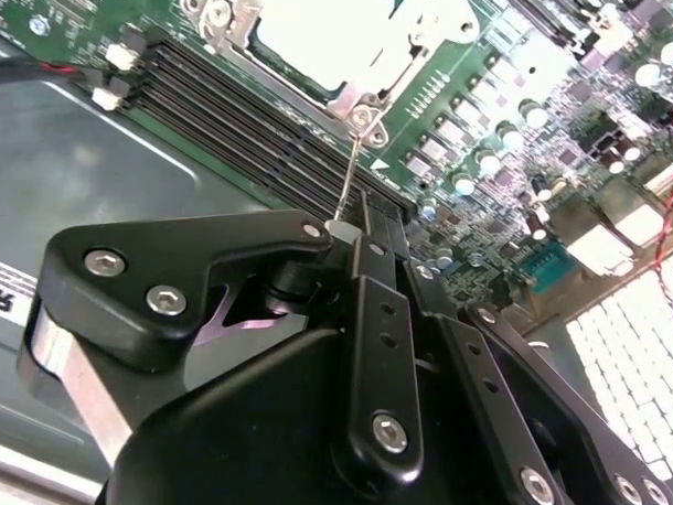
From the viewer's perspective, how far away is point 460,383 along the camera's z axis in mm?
84

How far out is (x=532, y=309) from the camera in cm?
21.9

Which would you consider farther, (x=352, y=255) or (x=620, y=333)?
(x=620, y=333)

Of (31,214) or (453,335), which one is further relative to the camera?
(31,214)

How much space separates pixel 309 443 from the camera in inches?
2.54

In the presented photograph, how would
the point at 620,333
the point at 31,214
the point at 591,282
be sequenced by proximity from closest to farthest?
the point at 31,214
the point at 620,333
the point at 591,282

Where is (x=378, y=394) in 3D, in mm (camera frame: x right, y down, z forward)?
(7, 23, 70)

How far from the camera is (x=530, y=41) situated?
0.545ft

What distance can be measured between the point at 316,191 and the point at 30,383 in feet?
0.497

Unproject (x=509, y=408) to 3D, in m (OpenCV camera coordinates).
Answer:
(0.032, 0.029, 0.080)

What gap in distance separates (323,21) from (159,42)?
6.8 centimetres

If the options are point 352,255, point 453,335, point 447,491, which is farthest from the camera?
point 352,255

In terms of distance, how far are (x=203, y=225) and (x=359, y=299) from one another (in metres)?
0.037

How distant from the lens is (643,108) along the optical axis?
176 millimetres

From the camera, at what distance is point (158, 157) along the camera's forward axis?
0.203 meters

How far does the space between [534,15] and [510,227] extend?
95mm

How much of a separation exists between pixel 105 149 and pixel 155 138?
0.026 metres

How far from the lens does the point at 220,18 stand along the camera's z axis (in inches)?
6.62

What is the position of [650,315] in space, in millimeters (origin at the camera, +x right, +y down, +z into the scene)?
(122, 25, 169)

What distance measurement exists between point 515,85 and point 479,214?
6.2 cm

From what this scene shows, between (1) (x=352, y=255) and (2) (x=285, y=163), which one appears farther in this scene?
(2) (x=285, y=163)

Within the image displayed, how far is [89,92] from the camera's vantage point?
0.640 ft

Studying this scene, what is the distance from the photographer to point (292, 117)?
0.194 meters
